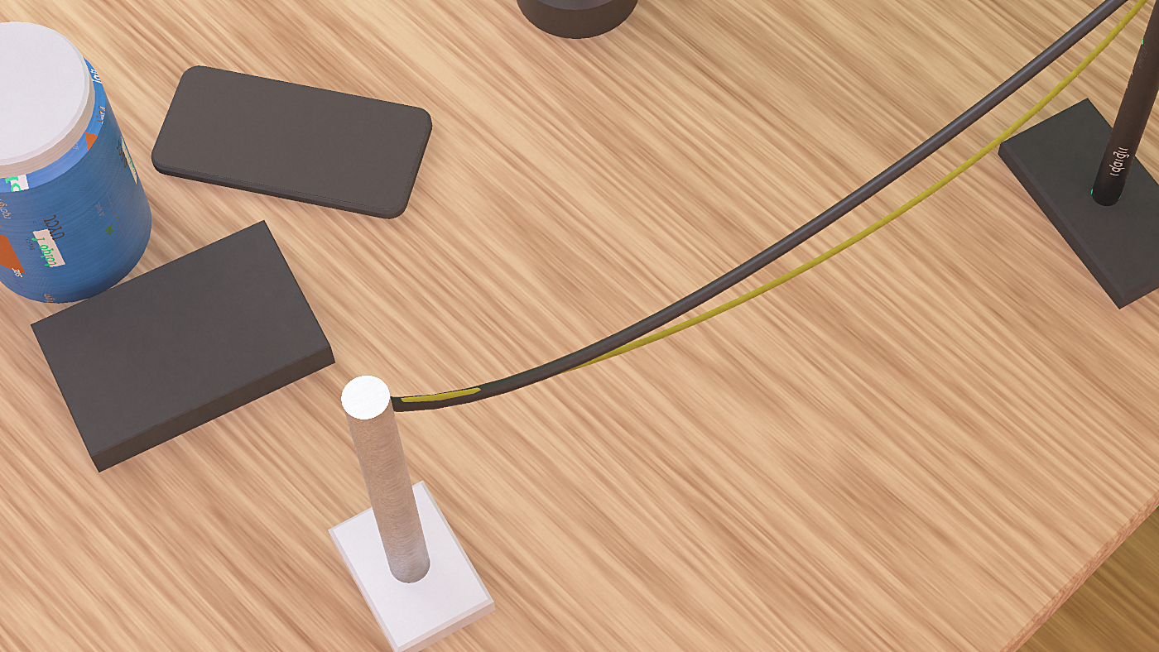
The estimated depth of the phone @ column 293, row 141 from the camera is 1.182 m.
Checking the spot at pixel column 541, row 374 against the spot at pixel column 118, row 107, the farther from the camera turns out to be the spot at pixel column 118, row 107.
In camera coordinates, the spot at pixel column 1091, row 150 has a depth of 1.157 m.
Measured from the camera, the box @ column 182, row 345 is 1.113 m away.
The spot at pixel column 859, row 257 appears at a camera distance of 1.148 m.
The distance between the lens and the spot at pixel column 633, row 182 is 1.174 m.
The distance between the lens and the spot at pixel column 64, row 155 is 1.048 m.
